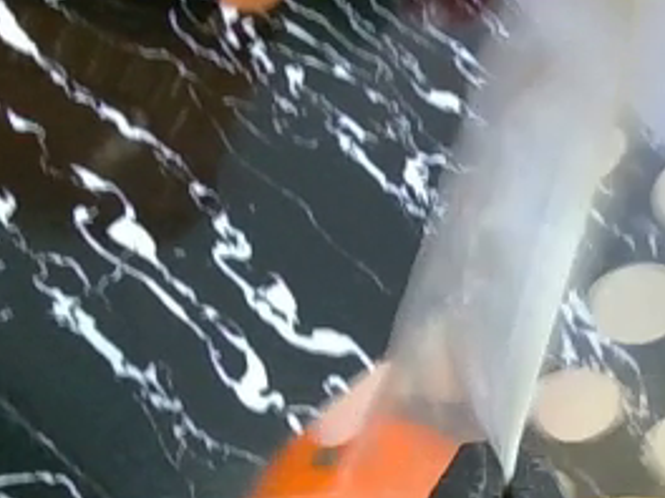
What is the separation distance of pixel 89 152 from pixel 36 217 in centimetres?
4.5

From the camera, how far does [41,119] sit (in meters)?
0.420

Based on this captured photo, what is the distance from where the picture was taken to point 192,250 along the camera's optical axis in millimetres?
413

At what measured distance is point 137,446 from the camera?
0.343 metres

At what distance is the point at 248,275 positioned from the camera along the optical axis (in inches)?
16.49

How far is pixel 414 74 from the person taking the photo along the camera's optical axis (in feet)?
1.920

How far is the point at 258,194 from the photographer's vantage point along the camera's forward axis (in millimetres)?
454

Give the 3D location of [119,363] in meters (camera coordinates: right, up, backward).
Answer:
(-0.073, -0.041, -0.361)

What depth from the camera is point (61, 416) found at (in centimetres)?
33.8

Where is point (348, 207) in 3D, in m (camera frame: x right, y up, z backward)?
(0.009, 0.019, -0.479)

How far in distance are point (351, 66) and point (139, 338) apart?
241mm

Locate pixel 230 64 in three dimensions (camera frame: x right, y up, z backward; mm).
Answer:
(-47, 88, -504)

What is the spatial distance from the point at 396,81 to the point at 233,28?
0.323ft

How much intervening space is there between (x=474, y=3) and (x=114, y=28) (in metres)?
0.292

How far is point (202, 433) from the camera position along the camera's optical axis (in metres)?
0.358

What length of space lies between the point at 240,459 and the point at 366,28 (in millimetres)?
313

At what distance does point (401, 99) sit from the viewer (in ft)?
1.847
